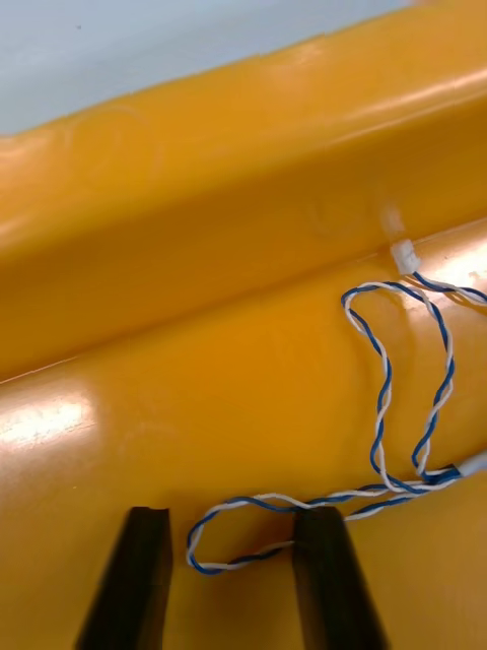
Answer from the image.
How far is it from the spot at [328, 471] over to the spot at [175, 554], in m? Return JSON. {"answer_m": 0.046}
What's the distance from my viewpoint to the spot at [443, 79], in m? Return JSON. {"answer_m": 0.050}
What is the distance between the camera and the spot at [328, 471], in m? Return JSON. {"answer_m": 0.108}
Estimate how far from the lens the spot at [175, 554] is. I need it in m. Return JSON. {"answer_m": 0.106}
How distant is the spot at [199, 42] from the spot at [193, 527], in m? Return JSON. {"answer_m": 0.144}
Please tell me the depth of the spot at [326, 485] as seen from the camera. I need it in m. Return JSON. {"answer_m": 0.107}
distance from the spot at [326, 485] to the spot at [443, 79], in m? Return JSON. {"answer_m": 0.094}
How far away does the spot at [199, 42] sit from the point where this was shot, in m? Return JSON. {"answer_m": 0.125}
